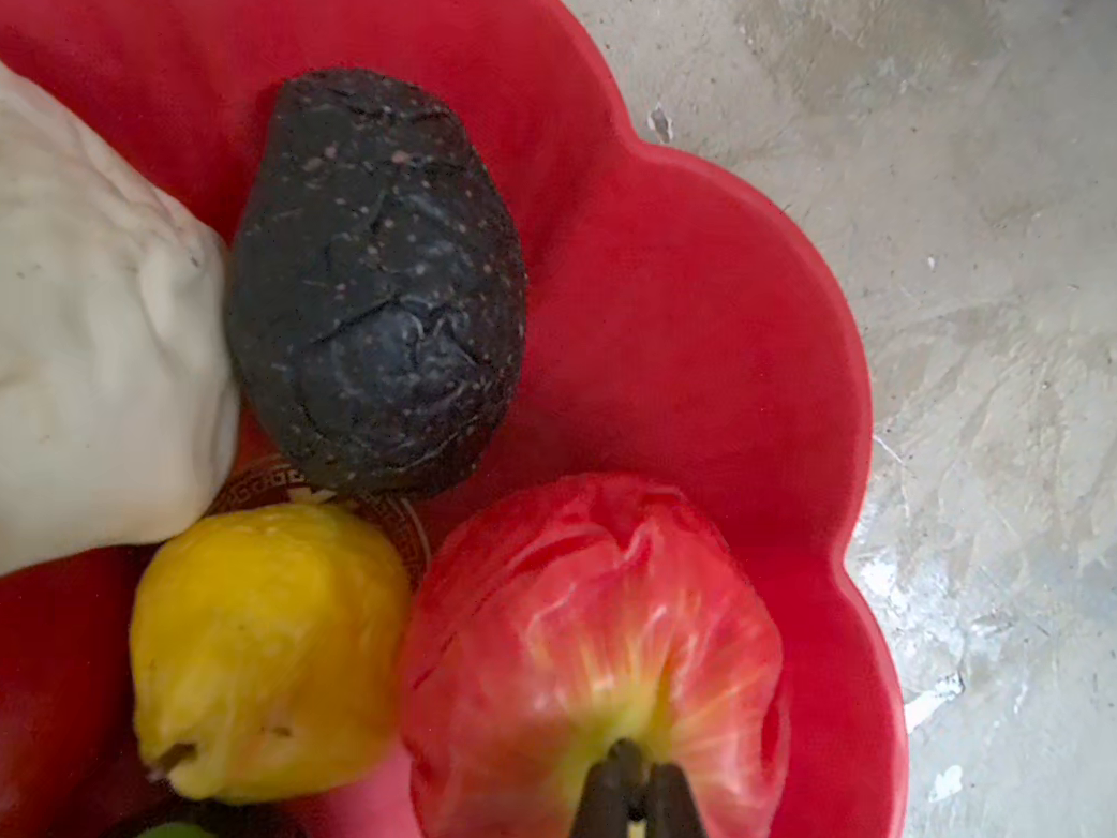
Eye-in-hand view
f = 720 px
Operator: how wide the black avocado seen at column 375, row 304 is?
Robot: 5.2 centimetres
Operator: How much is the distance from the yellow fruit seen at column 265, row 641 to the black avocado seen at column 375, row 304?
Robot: 5.8 centimetres
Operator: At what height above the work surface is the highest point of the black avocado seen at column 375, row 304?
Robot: 5.8 centimetres
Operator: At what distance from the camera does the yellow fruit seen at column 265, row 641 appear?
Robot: 12.5 centimetres
